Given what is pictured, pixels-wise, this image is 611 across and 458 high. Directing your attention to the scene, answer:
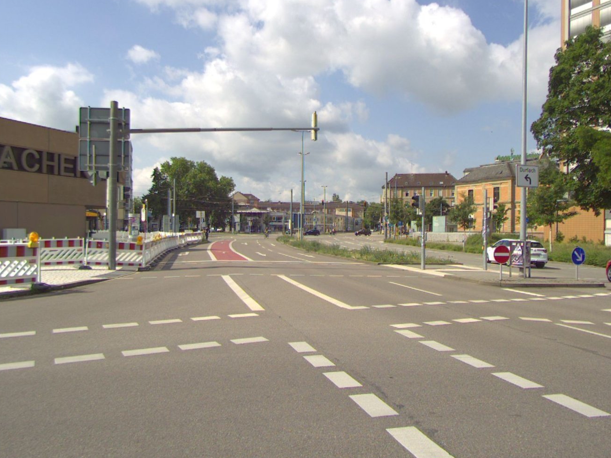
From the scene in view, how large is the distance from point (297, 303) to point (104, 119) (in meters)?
12.5

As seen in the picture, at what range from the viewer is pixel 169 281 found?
40.4 feet

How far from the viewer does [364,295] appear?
34.6ft

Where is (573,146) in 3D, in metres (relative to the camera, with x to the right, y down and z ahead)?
(19.01, -5.62, 33.70)

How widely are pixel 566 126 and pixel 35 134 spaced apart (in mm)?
36317

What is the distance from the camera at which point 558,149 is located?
37196 millimetres

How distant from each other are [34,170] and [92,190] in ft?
14.2

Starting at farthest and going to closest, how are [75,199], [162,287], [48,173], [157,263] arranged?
[75,199] > [48,173] > [157,263] > [162,287]

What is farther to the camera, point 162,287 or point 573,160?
point 573,160

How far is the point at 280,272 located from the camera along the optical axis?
15.2 metres

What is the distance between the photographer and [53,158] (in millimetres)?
28634

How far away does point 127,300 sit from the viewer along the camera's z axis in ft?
29.8

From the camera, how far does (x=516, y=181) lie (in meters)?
16.5

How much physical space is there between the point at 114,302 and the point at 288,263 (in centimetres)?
1120

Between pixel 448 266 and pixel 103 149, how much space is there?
49.3 feet

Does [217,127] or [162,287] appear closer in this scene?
[162,287]

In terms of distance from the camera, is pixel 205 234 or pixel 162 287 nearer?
pixel 162 287

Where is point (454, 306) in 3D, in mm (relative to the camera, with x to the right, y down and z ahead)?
(2975, 1490, 9442)

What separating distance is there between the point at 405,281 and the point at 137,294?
25.7ft

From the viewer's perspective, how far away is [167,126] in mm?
17587

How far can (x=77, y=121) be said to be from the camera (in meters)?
17.2

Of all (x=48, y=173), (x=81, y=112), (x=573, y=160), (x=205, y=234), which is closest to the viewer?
(x=81, y=112)

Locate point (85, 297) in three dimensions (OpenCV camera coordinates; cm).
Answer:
(-461, 138, 935)
